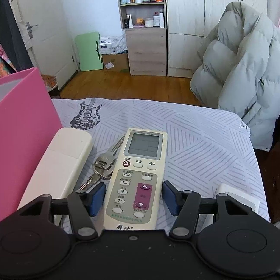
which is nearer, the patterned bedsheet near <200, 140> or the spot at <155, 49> patterned bedsheet near <200, 140>
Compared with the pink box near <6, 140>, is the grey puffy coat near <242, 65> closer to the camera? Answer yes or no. no
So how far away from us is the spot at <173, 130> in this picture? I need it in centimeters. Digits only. 21.7
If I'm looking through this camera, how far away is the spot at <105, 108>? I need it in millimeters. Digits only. 257
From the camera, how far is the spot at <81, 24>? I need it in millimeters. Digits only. 1664
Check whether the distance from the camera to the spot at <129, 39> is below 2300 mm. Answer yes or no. yes
